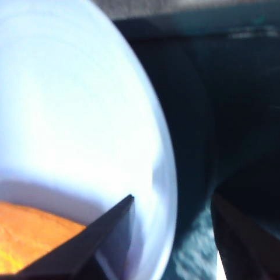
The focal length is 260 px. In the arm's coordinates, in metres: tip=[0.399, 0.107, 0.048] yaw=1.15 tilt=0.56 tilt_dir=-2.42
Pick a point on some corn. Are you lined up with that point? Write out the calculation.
Corn: at (16, 233)
Where the gripper would land: (178, 199)
Offset right in the picture ≈ -0.086 m
Offset up in the picture ≈ -0.028 m
Picture right, in the arm's axes = (cos(yaw), sin(yaw)) = (cos(1.15), sin(1.15)) = (0.408, 0.913)
Picture up, in the arm's axes = (-sin(yaw), cos(yaw)) = (-0.913, 0.408)
Move = offset right × picture right + offset up × picture up = -0.086 × (0.408, 0.913) + (-0.028) × (-0.913, 0.408) = (-0.010, -0.090) m
Goal = tip + move = (0.399, 0.107) + (-0.010, -0.090) = (0.389, 0.017) m
Length of the move = √((-0.010)² + (-0.090)²) = 0.091 m
Lined up (within 0.02 m)? 0.091 ≥ 0.02, so no
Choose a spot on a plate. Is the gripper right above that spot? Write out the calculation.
Plate: at (68, 116)
Where the gripper would land: (178, 199)
Offset right in the picture ≈ -0.072 m
Offset up in the picture ≈ 0.037 m
Picture right, in the arm's axes = (cos(yaw), sin(yaw)) = (cos(1.15), sin(1.15)) = (0.408, 0.913)
Picture up, in the arm's axes = (-sin(yaw), cos(yaw)) = (-0.913, 0.408)
Move = offset right × picture right + offset up × picture up = -0.072 × (0.408, 0.913) + 0.037 × (-0.913, 0.408) = (-0.063, -0.051) m
Goal = tip + move = (0.399, 0.107) + (-0.063, -0.051) = (0.336, 0.056) m
Length of the move = √((-0.063)² + (-0.051)²) = 0.081 m
Lined up (within 0.02 m)? 0.081 ≥ 0.02, so no
